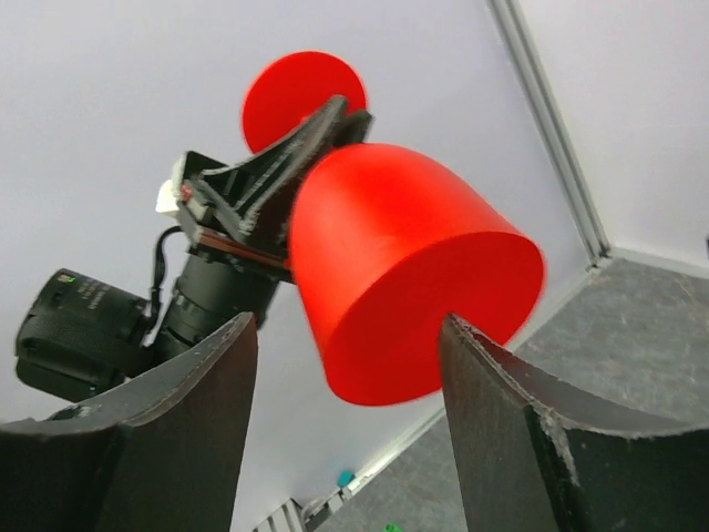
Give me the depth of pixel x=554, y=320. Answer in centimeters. Around 80.5 centimeters.
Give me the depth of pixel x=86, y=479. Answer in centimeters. Around 5.3 centimeters.
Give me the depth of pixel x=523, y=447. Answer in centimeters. Around 7.5 centimeters.
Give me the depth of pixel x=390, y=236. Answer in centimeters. Around 14.3 centimeters.
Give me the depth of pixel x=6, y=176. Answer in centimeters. Around 54.2 centimeters.
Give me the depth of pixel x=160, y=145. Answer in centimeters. Around 59.6 centimeters.
